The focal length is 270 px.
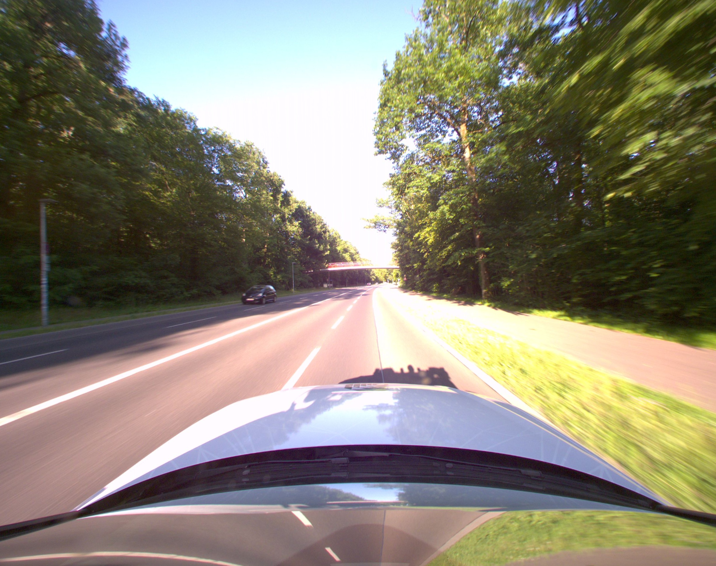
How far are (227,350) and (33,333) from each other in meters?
7.49

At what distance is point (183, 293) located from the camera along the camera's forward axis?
2230 centimetres

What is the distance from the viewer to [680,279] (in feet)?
23.7

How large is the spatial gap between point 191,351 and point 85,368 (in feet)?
5.32

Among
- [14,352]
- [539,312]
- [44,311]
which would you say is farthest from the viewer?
[44,311]

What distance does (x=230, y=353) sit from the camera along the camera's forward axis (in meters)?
5.87

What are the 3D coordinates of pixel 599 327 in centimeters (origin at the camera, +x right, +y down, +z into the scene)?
(689, 133, 782)

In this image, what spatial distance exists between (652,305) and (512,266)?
5830mm

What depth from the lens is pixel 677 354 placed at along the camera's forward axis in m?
5.11

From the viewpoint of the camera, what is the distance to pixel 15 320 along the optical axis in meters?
11.7

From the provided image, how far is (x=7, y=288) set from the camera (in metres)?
11.7

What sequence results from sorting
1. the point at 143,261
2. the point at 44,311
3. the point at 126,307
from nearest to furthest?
the point at 44,311, the point at 126,307, the point at 143,261

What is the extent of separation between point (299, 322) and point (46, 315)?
37.3 feet

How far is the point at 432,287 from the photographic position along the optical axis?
3303cm

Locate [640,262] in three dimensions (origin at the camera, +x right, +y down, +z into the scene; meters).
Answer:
(9.58, -0.66, 9.24)

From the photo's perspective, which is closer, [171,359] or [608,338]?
[171,359]

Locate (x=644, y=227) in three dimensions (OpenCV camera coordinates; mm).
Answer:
(8467, -1607, 8070)

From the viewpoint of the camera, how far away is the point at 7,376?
4.40 m

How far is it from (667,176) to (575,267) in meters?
7.56

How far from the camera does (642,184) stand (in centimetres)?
603

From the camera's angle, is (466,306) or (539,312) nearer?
(539,312)

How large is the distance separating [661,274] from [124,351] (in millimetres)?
14236

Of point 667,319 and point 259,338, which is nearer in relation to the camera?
point 259,338
